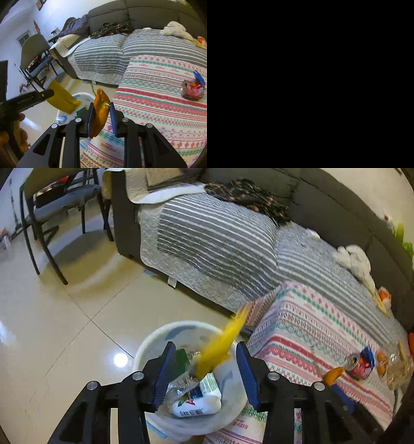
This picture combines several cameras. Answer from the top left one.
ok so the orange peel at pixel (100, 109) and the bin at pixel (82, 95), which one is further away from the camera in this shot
That would be the bin.
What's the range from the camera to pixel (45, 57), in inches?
Its depth is about 40.4 inches.
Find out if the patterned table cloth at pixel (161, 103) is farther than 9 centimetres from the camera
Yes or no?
yes
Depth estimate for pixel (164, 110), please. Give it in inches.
I'd estimate 6.0 inches.
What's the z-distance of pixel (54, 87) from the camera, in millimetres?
171 millimetres, roughly.
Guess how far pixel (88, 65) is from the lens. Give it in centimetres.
The depth is 61.8 centimetres.
